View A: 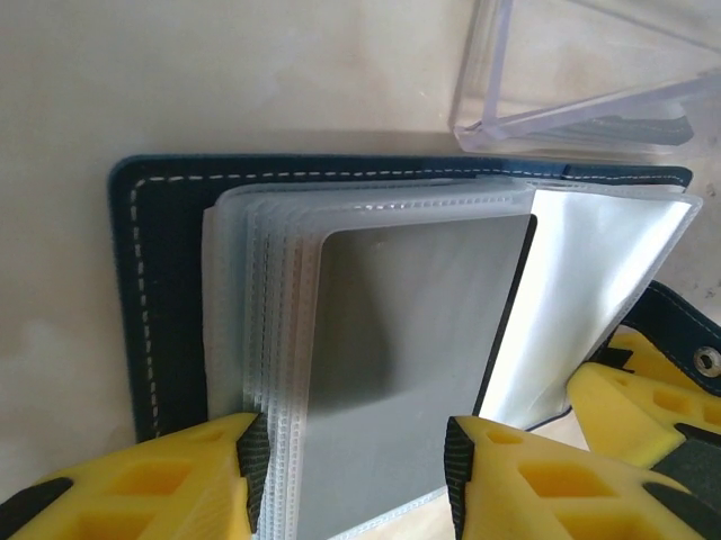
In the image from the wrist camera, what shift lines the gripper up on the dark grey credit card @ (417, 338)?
Right by 13 mm, up by 18 mm
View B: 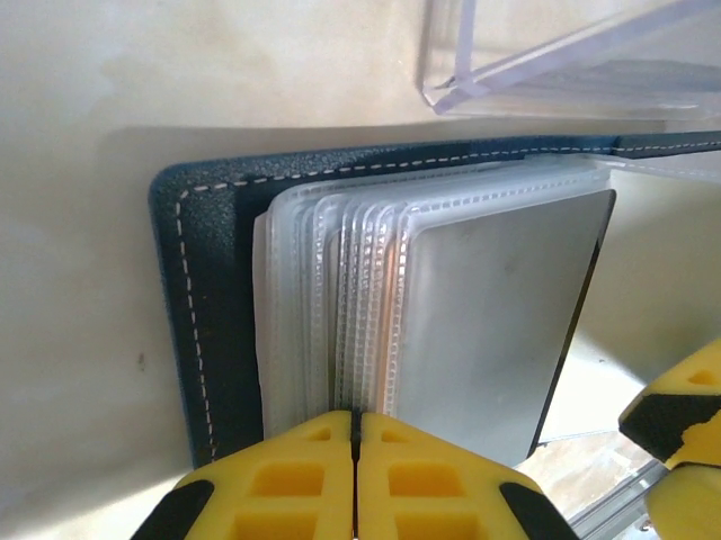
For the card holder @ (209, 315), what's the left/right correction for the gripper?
Left by 25 mm
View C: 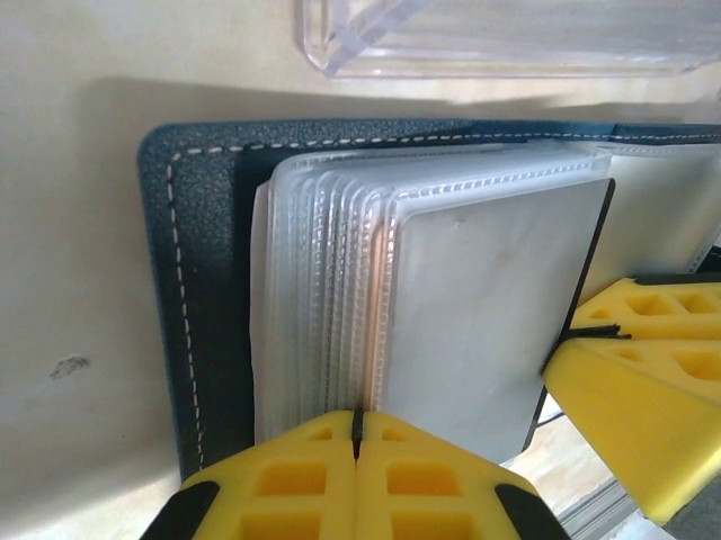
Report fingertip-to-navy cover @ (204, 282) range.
Roughly 46 mm
